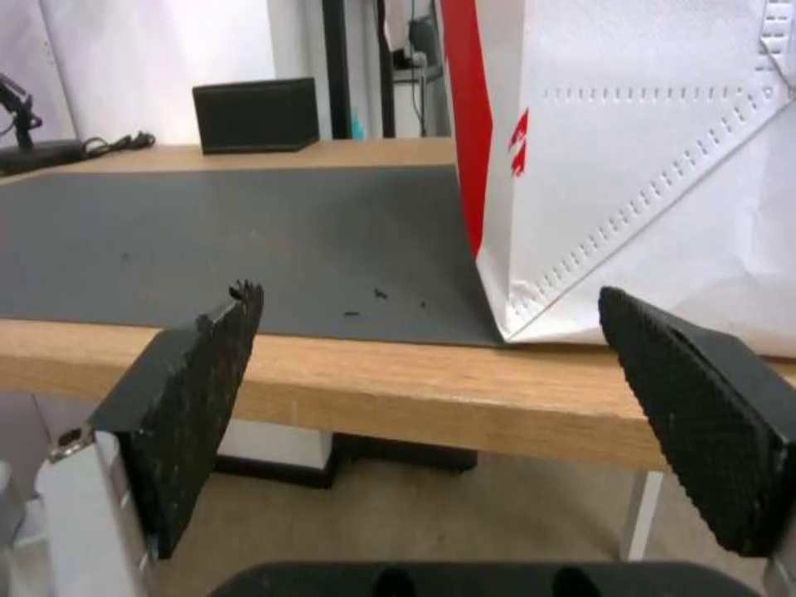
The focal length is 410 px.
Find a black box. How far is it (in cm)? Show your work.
Position in the image: (253, 117)
Endpoints: (198, 122), (317, 112)
Size in pixels = sqrt((317 - 198)**2 + (122 - 112)**2) = 119 px
Actual size ~ 22.8 cm
Depth = focal length * actual size / size in pixels = 410 * 22.8 / 119 = 78.6 cm
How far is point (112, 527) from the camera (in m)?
0.063
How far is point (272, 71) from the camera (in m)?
0.862
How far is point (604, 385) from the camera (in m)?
0.227
